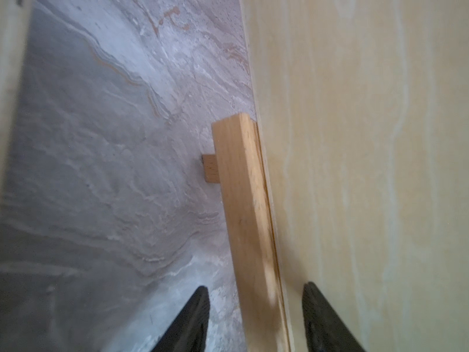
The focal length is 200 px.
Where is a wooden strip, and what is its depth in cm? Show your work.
Pixel: (210, 159)
Edge pixels: (208, 154), (212, 182)
Size in pixels = sqrt((212 - 208)^2 + (182 - 154)^2) = 28 px
Physical size ≈ 1.8 cm
Depth = focal length * physical size / size in pixels = 200 * 1.8 / 28 = 12.9 cm
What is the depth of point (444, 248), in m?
0.070
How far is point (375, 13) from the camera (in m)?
0.067
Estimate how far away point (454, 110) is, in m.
0.062
